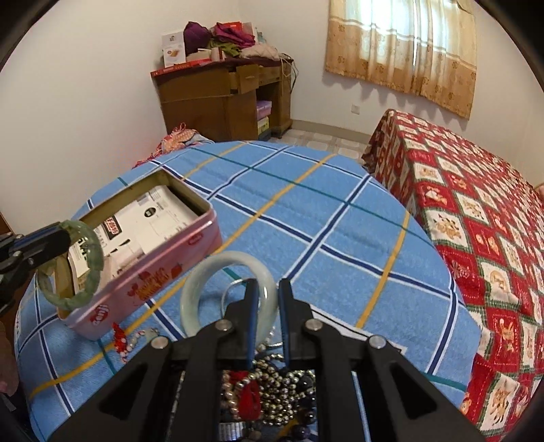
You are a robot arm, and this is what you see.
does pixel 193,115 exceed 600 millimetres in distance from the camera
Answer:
yes
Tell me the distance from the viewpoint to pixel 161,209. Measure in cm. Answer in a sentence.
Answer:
The range from the camera to pixel 161,209 is 26.4 centimetres.
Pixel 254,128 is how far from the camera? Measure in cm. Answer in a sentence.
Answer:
Pixel 254,128 lies at roughly 132.2 centimetres from the camera.
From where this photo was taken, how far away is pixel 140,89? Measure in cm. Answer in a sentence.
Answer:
The camera is separated from pixel 140,89 by 90.2 centimetres.
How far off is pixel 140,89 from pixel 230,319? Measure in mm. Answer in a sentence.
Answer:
Going straight from pixel 230,319 to pixel 140,89 covers 1459 millimetres.
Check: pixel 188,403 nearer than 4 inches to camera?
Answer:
yes
